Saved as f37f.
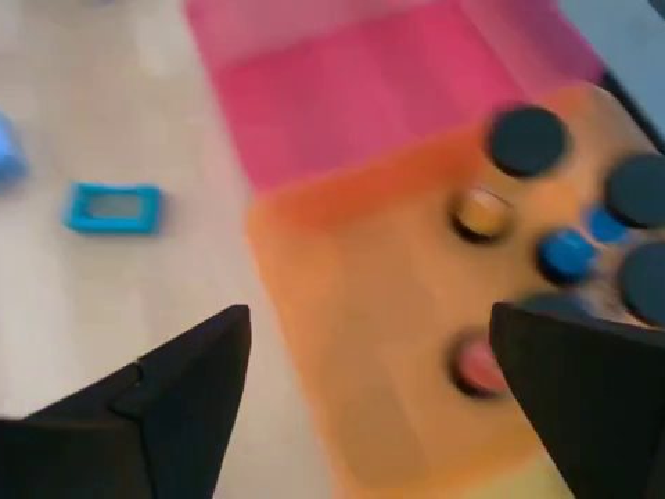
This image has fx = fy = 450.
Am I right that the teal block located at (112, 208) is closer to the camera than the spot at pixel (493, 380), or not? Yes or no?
No.
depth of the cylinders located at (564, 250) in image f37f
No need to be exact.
About 30 cm from the camera.
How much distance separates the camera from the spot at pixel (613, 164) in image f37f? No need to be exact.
It's about 23 cm away.
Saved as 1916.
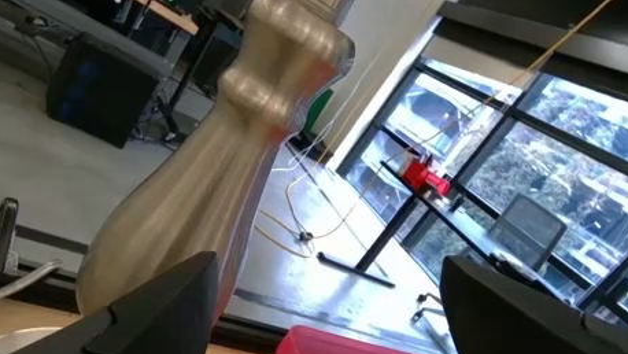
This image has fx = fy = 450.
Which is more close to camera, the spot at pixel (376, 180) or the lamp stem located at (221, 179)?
It looks like the lamp stem located at (221, 179) is nearer.
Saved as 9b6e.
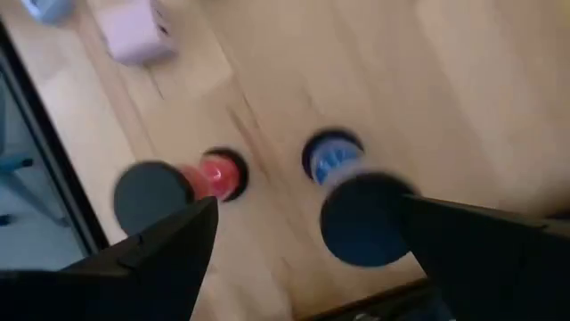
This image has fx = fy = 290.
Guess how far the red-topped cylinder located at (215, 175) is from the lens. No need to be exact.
Roughly 20 cm from the viewpoint.
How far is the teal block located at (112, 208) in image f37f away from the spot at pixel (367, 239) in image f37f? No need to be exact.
It comes to 19 cm.
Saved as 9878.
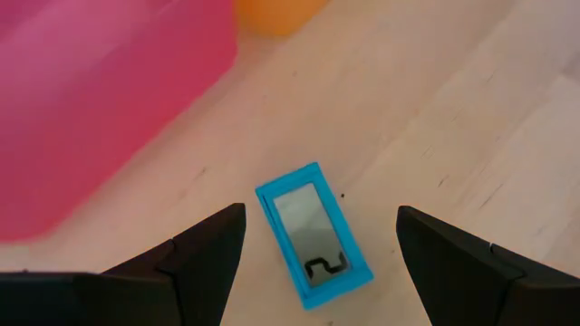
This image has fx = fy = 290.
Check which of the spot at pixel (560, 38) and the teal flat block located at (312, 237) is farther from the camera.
It's the spot at pixel (560, 38).
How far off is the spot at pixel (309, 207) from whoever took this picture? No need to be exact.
15 cm or so.
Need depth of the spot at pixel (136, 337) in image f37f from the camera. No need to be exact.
31 cm.
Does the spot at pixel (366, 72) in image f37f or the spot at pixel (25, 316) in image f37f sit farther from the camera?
The spot at pixel (366, 72) in image f37f is further.
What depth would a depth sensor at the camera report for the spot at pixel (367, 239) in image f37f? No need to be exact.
The spot at pixel (367, 239) in image f37f sits about 33 cm away.
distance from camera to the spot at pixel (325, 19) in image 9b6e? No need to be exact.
It's roughly 22 cm from the lens.
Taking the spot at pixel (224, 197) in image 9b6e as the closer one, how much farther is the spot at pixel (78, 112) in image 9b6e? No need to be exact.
Around 6 cm deeper.
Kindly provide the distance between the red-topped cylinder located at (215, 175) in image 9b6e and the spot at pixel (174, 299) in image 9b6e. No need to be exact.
approx 13 cm
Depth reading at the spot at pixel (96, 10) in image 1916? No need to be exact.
Roughly 248 cm.
